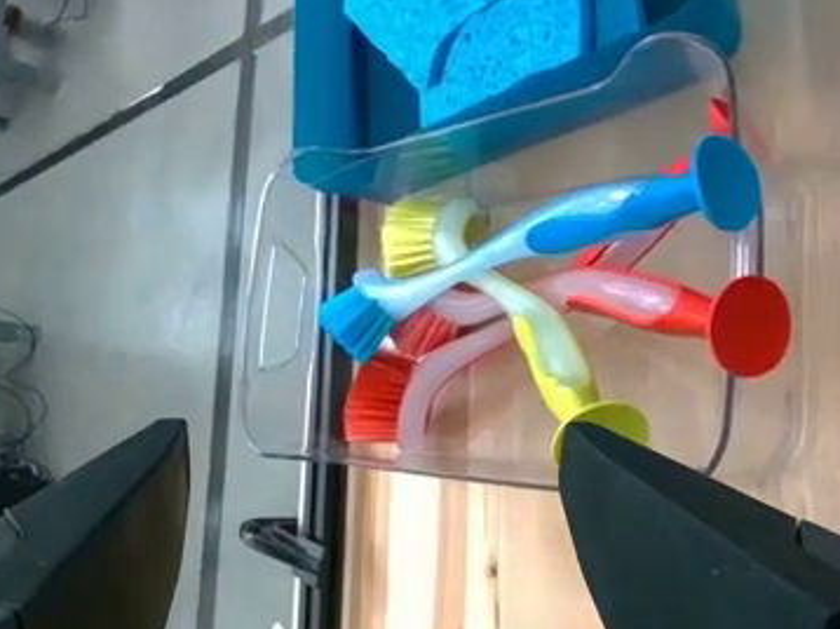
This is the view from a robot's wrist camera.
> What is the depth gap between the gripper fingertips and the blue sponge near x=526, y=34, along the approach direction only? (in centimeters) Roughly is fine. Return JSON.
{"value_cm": 33}
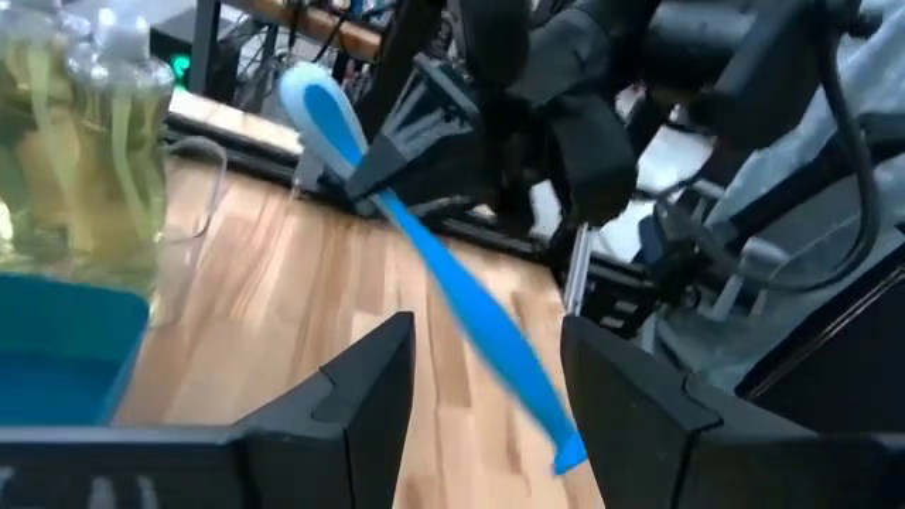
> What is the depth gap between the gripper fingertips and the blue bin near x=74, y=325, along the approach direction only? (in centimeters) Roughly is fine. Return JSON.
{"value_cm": 20}
